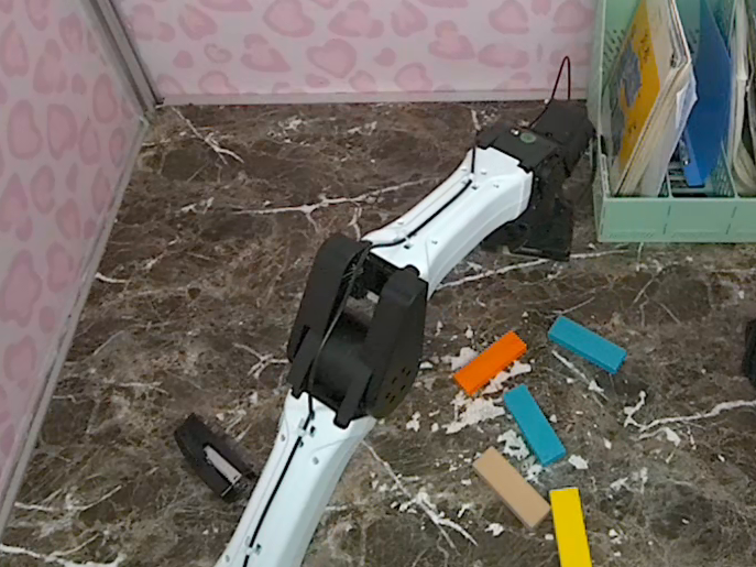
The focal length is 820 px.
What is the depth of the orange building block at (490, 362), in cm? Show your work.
Edge pixels: (459, 387), (521, 338)
Actual size: about 9.2 cm
Size in pixels = sqrt((521 - 459)^2 + (387 - 338)^2) = 79 px
Depth = focal length * actual size / size in pixels = 820 * 9.2 / 79 = 95.5 cm
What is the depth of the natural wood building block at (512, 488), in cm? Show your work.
Edge pixels: (480, 456), (545, 520)
Actual size: about 9.4 cm
Size in pixels = sqrt((545 - 480)^2 + (520 - 456)^2) = 91 px
Depth = focal length * actual size / size in pixels = 820 * 9.4 / 91 = 84.7 cm
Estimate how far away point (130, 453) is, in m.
0.90
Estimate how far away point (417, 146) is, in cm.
117.5
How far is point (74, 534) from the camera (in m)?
0.84
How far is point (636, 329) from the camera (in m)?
0.99
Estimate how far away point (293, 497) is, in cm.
64.3
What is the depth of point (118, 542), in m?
0.84
